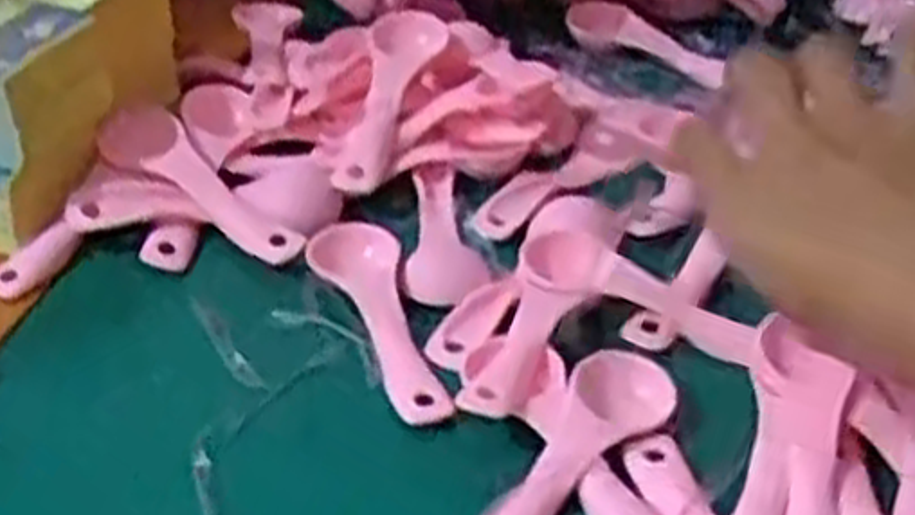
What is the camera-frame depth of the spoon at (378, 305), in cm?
50.8
